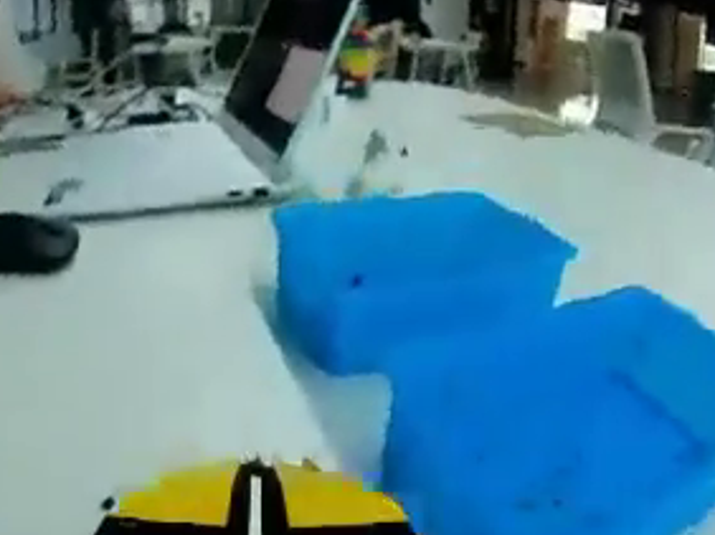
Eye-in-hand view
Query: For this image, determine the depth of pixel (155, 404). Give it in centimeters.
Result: ~25 centimeters
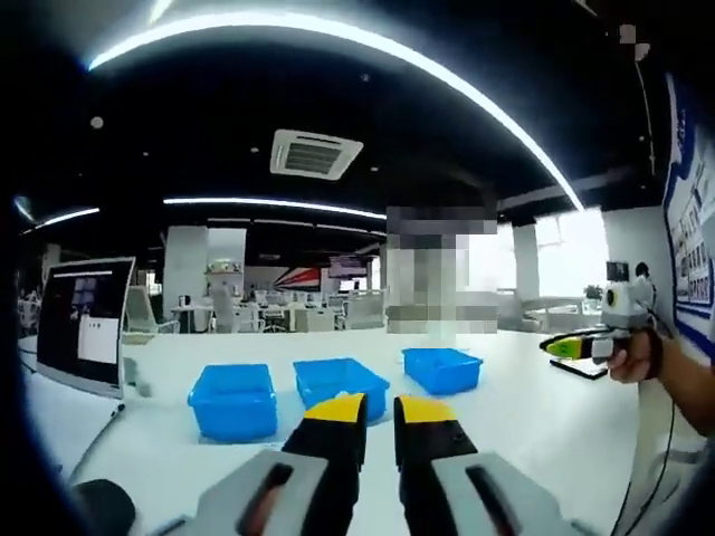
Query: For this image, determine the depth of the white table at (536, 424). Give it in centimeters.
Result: ~24 centimeters
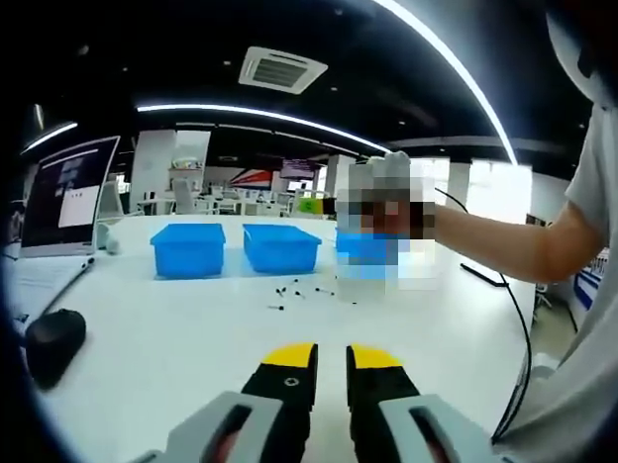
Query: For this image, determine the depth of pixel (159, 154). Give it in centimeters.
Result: ~359 centimeters
